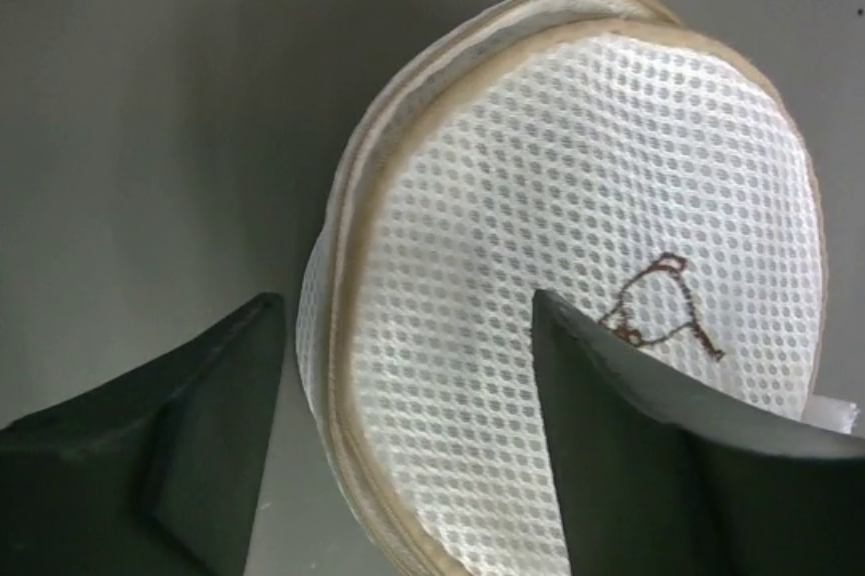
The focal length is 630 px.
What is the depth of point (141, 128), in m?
0.191
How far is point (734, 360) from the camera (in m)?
0.182
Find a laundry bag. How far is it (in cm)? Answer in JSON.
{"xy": [576, 146], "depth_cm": 16.2}
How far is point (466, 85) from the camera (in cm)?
15.3
